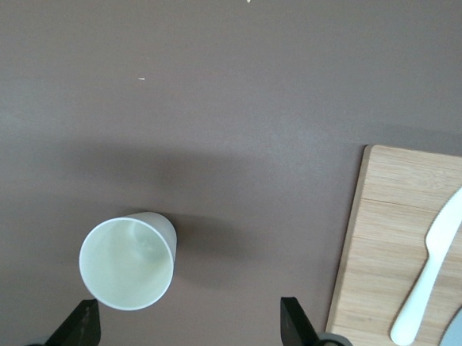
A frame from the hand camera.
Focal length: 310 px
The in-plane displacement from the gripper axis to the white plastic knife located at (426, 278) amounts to 21.8 centimetres right and 3.7 centimetres down.
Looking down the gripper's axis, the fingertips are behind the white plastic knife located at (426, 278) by 12.0 centimetres.
